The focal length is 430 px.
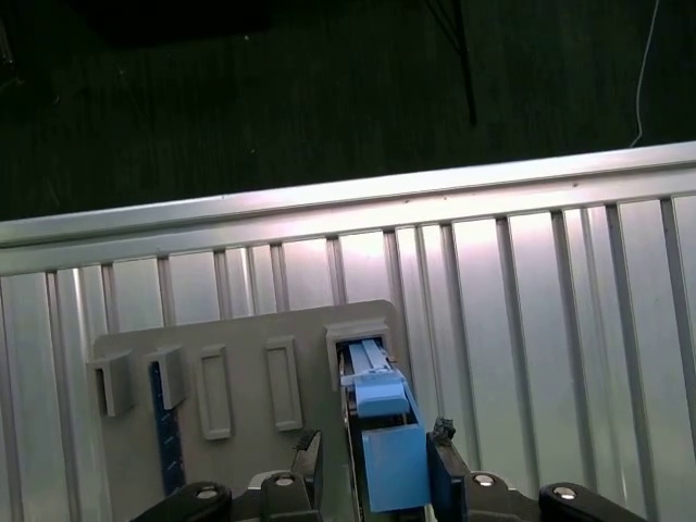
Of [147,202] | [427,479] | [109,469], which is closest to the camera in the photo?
[427,479]

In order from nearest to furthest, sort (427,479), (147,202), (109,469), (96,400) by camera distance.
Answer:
(427,479) → (96,400) → (109,469) → (147,202)

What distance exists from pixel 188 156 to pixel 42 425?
0.923 m

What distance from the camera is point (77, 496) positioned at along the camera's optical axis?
11.44 inches

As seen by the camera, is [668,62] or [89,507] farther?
[668,62]

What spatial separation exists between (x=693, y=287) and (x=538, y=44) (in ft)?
3.475

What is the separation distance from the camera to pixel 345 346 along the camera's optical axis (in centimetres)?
25.5

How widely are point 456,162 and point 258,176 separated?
509 millimetres

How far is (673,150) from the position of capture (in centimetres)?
30.2

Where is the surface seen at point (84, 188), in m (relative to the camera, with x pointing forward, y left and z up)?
(1.100, 0.682, 0.199)

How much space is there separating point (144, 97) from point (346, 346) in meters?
1.114

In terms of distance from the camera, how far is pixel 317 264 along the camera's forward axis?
0.299 meters

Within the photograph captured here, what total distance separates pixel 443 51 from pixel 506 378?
1051 mm

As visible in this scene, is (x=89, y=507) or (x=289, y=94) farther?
(x=289, y=94)

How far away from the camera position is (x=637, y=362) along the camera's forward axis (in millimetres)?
298

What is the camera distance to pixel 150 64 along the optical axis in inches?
43.53

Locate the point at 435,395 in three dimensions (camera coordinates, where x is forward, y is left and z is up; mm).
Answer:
(296, -60, -89)

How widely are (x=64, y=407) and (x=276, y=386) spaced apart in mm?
149

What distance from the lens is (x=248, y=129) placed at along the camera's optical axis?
3.629 ft

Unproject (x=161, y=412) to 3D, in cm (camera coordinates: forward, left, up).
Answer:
(26.5, 11.6, -9.1)

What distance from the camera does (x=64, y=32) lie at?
3.595 feet

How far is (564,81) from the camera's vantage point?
1123 mm

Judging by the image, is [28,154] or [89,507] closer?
[89,507]
